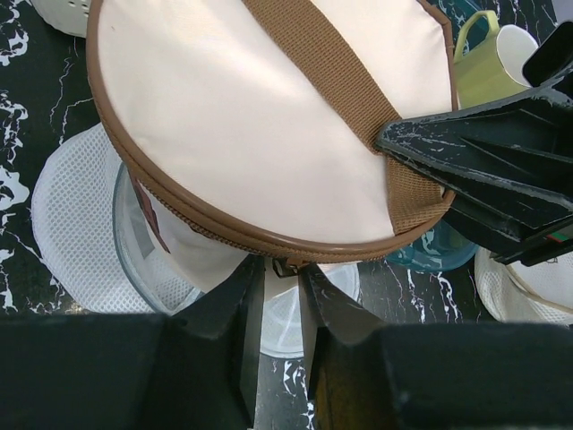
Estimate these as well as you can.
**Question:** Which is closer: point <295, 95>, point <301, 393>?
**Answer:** point <295, 95>

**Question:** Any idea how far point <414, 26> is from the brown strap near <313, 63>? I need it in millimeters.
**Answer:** 59

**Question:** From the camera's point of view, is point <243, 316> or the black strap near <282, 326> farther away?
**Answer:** not found

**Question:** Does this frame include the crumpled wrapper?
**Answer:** no

